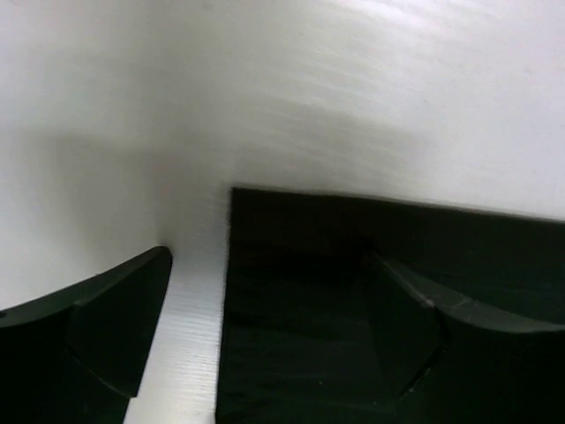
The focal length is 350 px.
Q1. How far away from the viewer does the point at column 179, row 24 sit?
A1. around 10.0cm

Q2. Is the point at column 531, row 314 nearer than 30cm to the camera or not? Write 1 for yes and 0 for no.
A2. 1

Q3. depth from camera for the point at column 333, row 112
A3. around 11.6cm

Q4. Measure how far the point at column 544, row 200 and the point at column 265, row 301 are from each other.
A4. around 12.6cm

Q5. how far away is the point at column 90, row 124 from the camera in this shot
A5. around 11.8cm

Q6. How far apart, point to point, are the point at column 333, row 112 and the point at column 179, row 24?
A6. around 5.4cm

